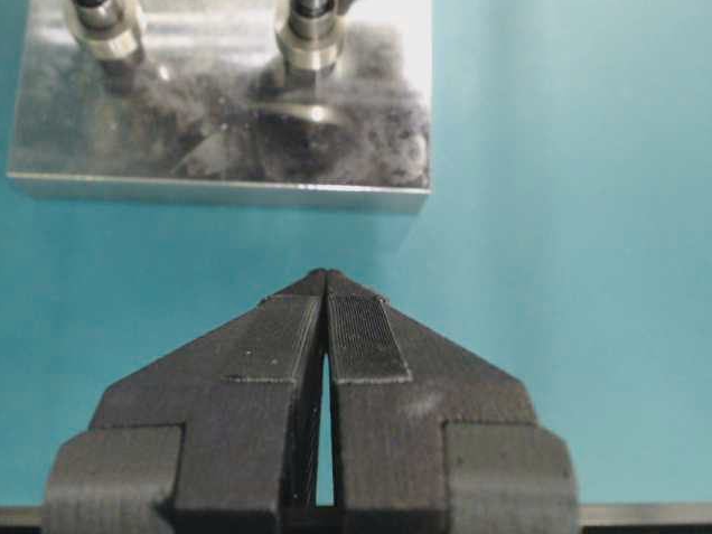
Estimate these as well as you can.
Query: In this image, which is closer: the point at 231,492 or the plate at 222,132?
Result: point at 231,492
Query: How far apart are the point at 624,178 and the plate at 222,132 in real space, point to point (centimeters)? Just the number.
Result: 15.2
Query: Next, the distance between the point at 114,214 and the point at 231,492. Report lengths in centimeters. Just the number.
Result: 20.3
